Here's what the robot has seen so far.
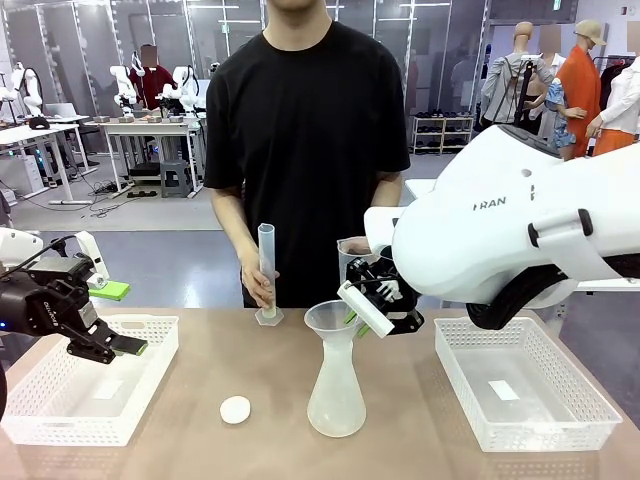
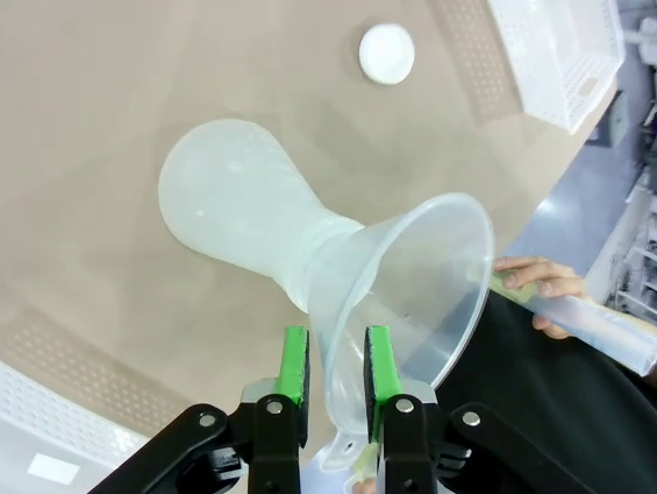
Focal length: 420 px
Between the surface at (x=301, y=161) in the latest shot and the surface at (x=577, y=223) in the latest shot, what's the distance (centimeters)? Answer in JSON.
{"answer_cm": 316.7}
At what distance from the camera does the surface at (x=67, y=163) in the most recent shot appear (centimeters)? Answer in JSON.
{"answer_cm": 24.9}
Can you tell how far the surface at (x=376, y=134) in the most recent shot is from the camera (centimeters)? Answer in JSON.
{"answer_cm": 38.0}
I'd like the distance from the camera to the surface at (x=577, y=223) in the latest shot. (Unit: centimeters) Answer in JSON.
{"answer_cm": 285.4}
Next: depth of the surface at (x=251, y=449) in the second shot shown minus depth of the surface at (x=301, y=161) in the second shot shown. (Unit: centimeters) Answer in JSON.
{"answer_cm": -25.6}
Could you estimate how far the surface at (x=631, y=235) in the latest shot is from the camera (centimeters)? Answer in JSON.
{"answer_cm": 394.6}
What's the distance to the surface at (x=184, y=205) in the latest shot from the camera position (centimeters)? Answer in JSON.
{"answer_cm": 29.9}
